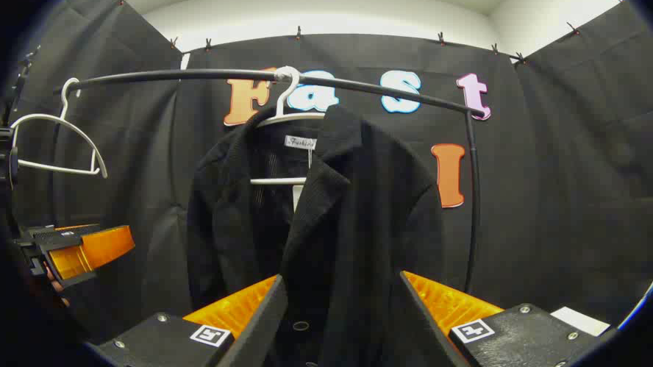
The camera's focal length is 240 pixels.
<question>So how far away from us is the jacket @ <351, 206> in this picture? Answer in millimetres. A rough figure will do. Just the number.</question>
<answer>247</answer>
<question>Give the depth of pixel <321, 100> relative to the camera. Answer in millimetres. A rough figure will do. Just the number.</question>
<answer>1064</answer>
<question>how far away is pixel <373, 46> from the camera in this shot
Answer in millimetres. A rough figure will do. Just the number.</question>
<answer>1063</answer>
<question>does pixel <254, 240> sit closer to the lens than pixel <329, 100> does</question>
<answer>yes</answer>
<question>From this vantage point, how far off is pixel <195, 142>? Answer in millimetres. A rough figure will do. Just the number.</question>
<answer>1061</answer>
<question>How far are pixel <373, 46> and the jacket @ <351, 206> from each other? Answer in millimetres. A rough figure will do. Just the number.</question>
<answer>1215</answer>
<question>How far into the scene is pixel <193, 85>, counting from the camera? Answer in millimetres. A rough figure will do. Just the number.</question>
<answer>1028</answer>
